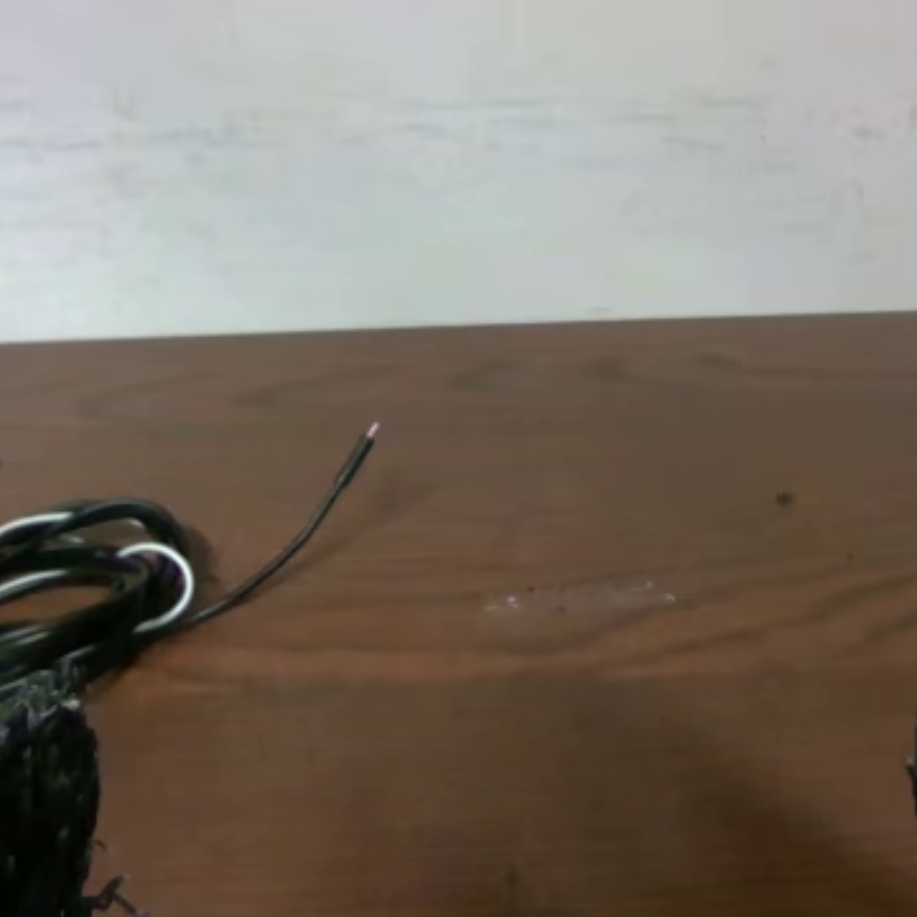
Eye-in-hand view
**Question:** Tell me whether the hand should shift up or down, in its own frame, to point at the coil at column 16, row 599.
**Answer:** down

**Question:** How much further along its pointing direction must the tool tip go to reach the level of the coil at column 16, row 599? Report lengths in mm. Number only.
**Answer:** 229

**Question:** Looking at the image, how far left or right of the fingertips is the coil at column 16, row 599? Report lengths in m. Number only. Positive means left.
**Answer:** 0.210

